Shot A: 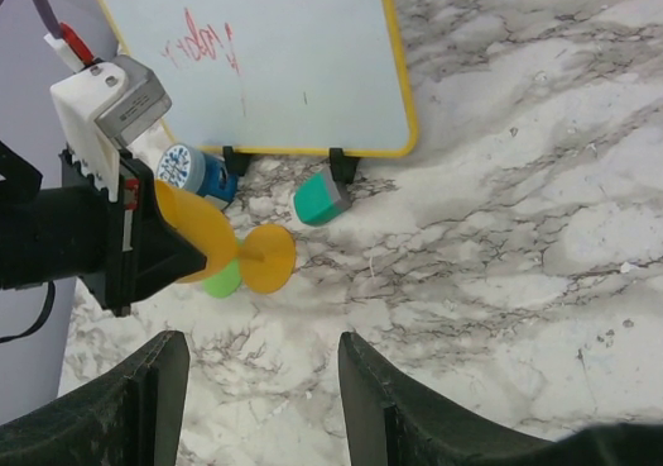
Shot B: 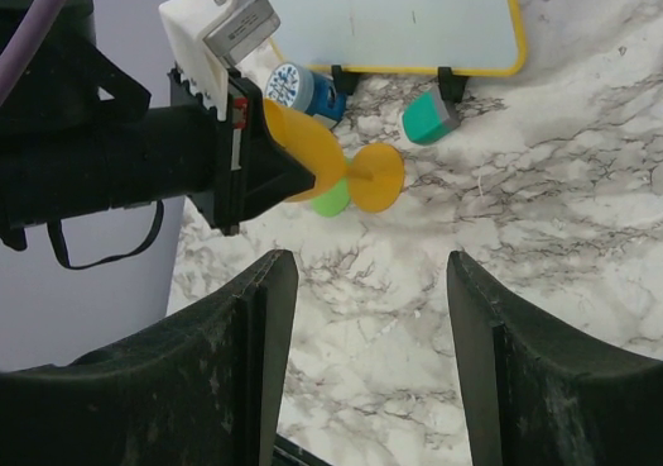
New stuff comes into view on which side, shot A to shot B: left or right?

left

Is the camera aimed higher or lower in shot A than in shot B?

higher

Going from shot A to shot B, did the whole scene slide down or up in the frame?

up

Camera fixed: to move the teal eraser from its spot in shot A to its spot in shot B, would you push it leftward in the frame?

no

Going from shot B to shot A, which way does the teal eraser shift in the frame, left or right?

left

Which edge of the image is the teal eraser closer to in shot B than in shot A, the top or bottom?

top

